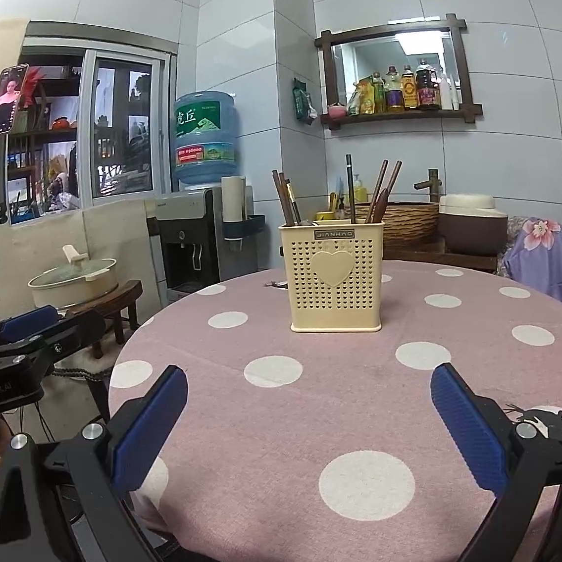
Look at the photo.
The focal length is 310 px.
From the image, the width of the cream perforated utensil holder is estimated at 130 mm.
Of the round table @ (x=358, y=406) and the cream perforated utensil holder, the camera is closer to the round table.
The straight-line distance between the round table and the cream perforated utensil holder @ (x=334, y=280) is 187 mm.
